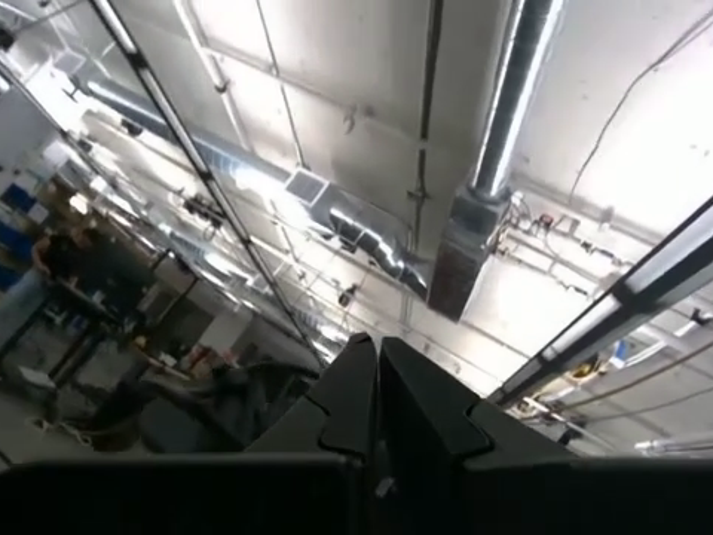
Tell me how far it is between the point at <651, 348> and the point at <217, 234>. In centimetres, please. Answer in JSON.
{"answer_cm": 436}

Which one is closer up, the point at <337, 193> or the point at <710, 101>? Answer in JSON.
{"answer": "point at <710, 101>"}

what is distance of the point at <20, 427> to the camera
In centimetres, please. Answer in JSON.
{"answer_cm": 317}

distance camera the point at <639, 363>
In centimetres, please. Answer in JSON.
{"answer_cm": 380}

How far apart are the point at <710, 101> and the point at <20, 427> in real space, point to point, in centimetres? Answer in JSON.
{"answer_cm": 431}

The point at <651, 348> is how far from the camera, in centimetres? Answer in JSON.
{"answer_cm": 357}

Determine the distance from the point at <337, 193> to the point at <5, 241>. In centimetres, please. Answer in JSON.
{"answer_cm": 377}

